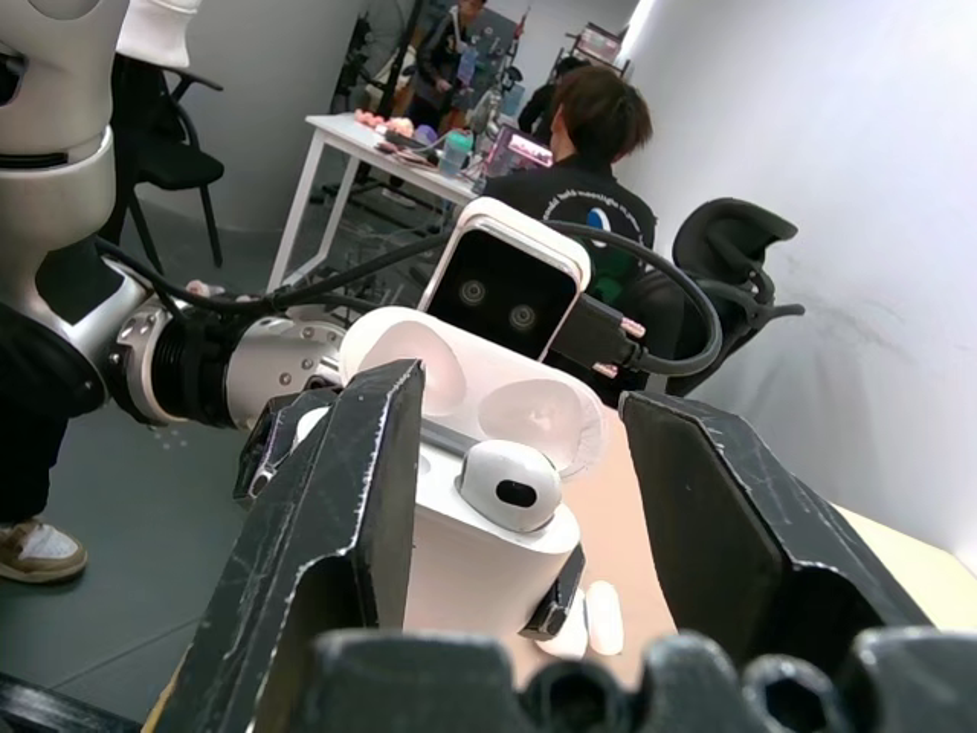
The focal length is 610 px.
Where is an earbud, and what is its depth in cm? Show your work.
Position in the image: (510, 481)
Endpoints: (463, 469), (560, 502)
Span in the image = sqrt((560 - 463)^2 + (502 - 469)^2) = 102 px
True span: about 1.9 cm
Depth = focal length * true span / span in the image = 610 * 1.9 / 102 = 11.4 cm
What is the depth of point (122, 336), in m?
0.28
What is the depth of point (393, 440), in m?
0.07
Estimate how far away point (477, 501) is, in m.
0.11
